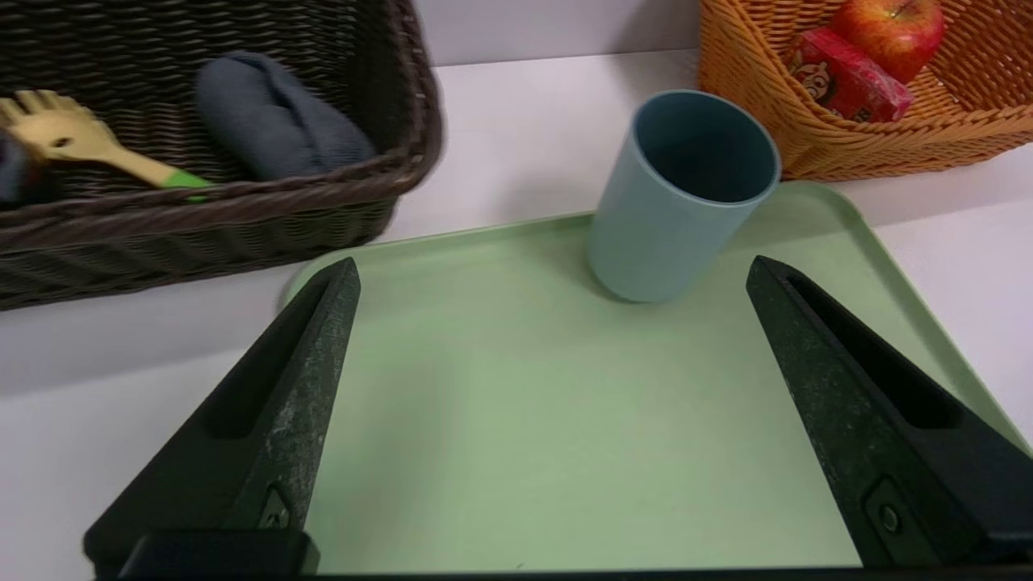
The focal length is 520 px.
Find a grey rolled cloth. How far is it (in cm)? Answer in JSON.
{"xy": [274, 121], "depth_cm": 29.3}
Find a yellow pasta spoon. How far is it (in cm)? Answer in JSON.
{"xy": [73, 144], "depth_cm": 28.7}
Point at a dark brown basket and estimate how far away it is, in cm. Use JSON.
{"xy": [241, 209], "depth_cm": 20.9}
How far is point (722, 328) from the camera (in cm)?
31.3
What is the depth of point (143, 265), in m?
0.26
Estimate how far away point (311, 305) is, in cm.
10.3
